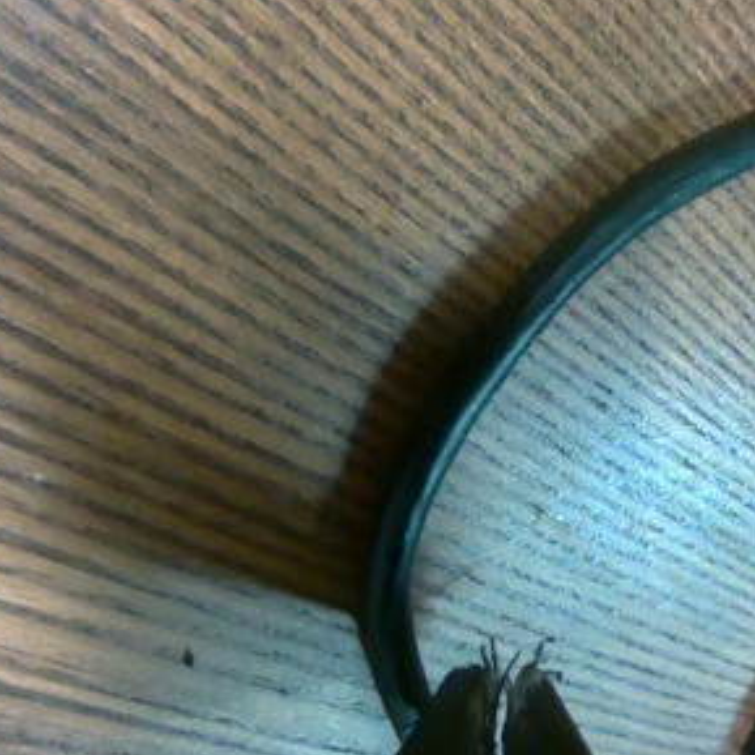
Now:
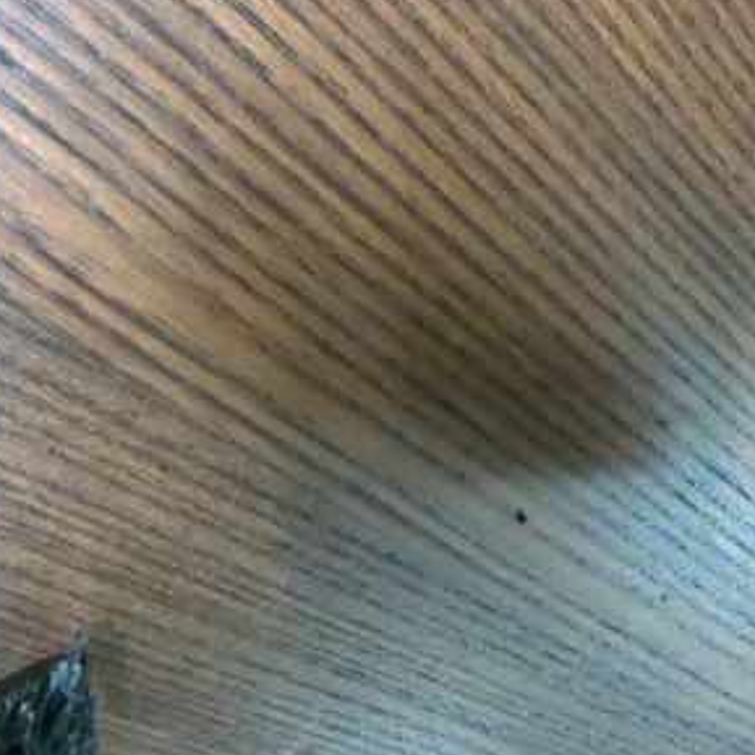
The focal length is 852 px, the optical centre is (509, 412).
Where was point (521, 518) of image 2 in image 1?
[192, 660]
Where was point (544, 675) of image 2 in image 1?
out of view
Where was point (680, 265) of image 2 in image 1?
[336, 340]
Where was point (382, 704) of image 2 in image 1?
out of view
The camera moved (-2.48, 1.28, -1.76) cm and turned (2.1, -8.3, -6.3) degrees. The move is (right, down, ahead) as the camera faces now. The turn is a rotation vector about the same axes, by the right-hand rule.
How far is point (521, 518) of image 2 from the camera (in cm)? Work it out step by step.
Same point in image 1: (192, 660)
Lens distortion: small
With the camera's turn undone = (192, 660) rotated by (-2.1, 8.3, 6.3) degrees = (298, 654)
Shift in x = 298 − 521 = -223 px
Pixels from centre = 298 − 509 = -211 px
Depth = (focal length × move right − pixels from centre × move ahead) ÷ shift = (852 × (-2.48) − (-211) × (-1.76)) ÷ (-223) = (-2112.96 − 371.36) ÷ (-223) = -2484.32 ÷ (-223) = 11.1 cm
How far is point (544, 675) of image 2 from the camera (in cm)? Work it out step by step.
Same point in image 1: out of view, so can't triangulate
Estimated depth ≈ 12.3 cm
